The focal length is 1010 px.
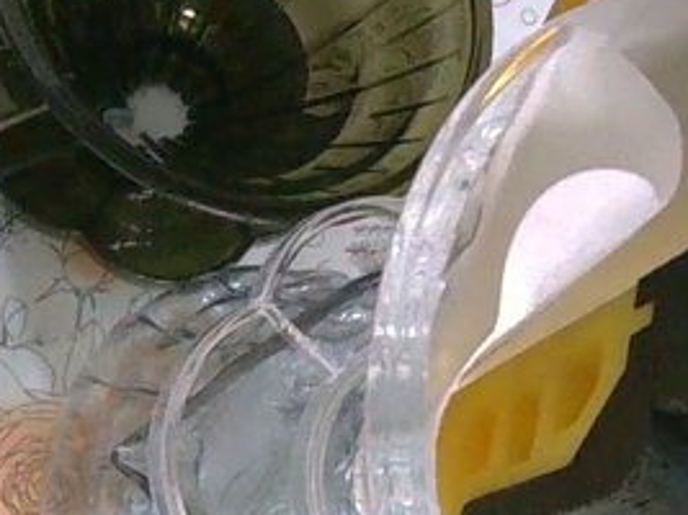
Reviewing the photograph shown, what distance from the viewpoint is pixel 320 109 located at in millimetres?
244

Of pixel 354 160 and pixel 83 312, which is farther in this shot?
pixel 83 312

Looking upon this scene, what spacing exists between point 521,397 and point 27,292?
157 mm

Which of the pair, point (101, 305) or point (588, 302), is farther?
point (101, 305)

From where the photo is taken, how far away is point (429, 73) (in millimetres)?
223

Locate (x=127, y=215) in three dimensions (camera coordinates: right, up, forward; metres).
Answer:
(-0.053, 0.010, 0.249)

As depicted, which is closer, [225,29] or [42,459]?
[42,459]

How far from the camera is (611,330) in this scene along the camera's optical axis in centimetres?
10.7

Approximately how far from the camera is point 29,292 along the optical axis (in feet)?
0.806

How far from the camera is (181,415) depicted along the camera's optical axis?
0.164 meters

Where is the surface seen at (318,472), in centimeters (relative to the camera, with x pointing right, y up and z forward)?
(-0.4, -3.5, 16.2)

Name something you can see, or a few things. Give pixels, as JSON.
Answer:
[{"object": "white paper filter", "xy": [640, 124]}, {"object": "clear ribbed dripper", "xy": [305, 485]}]

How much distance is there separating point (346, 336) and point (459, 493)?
50 millimetres

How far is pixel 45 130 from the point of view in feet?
0.625

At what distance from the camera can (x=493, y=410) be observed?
0.421 feet

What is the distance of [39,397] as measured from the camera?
0.241 m

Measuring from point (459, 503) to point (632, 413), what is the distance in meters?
0.036
